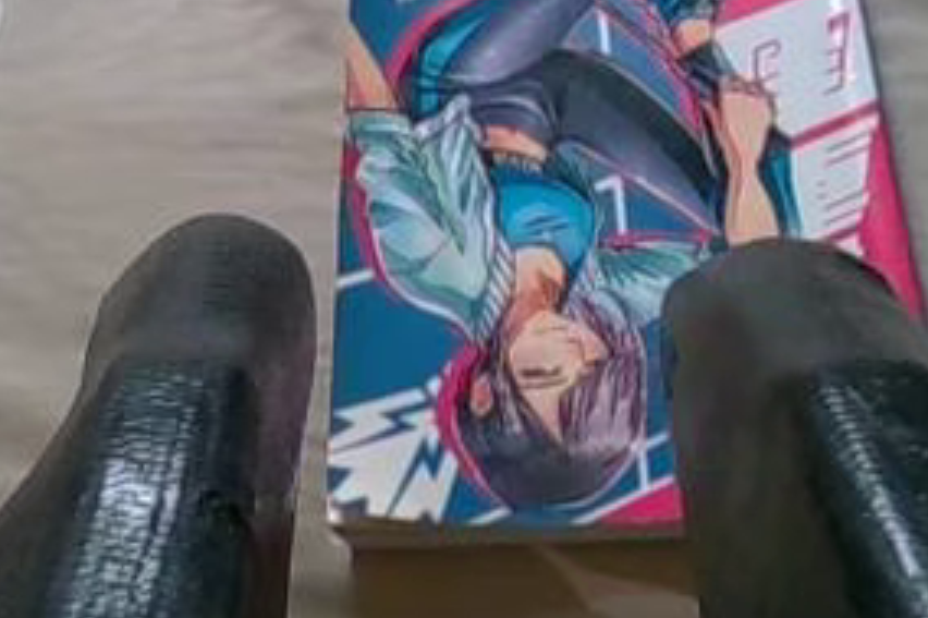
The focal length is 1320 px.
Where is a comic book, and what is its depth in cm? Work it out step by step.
Pixel: (615, 83)
Edges: (342, 204), (897, 187)
Span in pixels = sqrt((897 - 342)**2 + (204 - 187)**2) = 555 px
Real span ~ 14.9 cm
Depth = focal length * real span / span in pixels = 1320 * 14.9 / 555 = 35.4 cm
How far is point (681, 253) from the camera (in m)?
0.345
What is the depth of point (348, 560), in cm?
33.1
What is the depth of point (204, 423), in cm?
6.9
